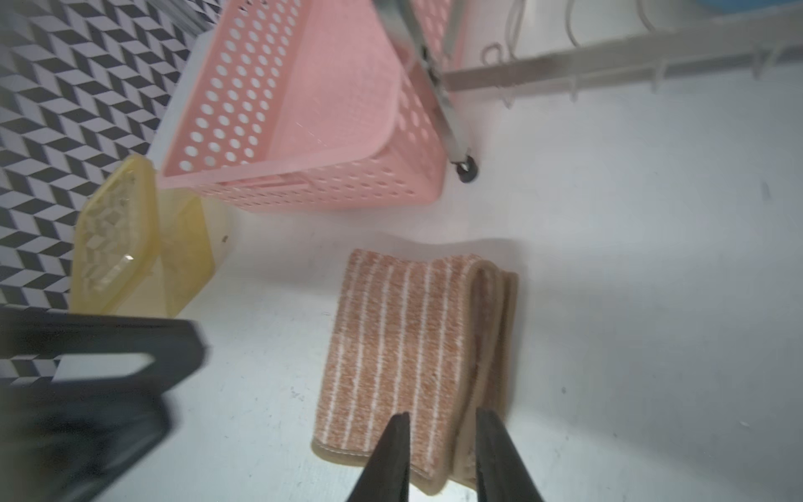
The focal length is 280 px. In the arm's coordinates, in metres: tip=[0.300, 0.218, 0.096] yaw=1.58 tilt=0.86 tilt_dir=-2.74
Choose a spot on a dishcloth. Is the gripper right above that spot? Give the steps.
Dishcloth: pixel (419, 346)
Where the gripper would land: (460, 395)
Error right in the image ≈ -0.025 m
Error up in the image ≈ 0.023 m
Image right, in the arm's axes = (cos(yaw), sin(yaw)) = (cos(1.58), sin(1.58)) = (-0.009, 1.000)
Image up, in the arm's axes = (-sin(yaw), cos(yaw)) = (-1.000, -0.009)
Move = error right × image right + error up × image up = -0.025 × (-0.009, 1.000) + 0.023 × (-1.000, -0.009) = (-0.023, -0.025) m
Target = tip + move = (0.300, 0.218) + (-0.023, -0.025) = (0.277, 0.193) m
Length of the move = √((-0.023)² + (-0.025)²) = 0.034 m
Lined up (within 0.02 m)? 0.034 ≥ 0.02, so no
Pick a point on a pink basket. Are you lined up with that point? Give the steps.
Pink basket: pixel (305, 129)
Where the gripper would land: (460, 395)
Error right in the image ≈ -0.165 m
Error up in the image ≈ 0.234 m
Image right, in the arm's axes = (cos(yaw), sin(yaw)) = (cos(1.58), sin(1.58)) = (-0.009, 1.000)
Image up, in the arm's axes = (-sin(yaw), cos(yaw)) = (-1.000, -0.009)
Move = error right × image right + error up × image up = -0.165 × (-0.009, 1.000) + 0.234 × (-1.000, -0.009) = (-0.233, -0.167) m
Target = tip + move = (0.300, 0.218) + (-0.233, -0.167) = (0.067, 0.051) m
Length of the move = √((-0.233)² + (-0.167)²) = 0.287 m
Lined up (within 0.02 m)? 0.287 ≥ 0.02, so no
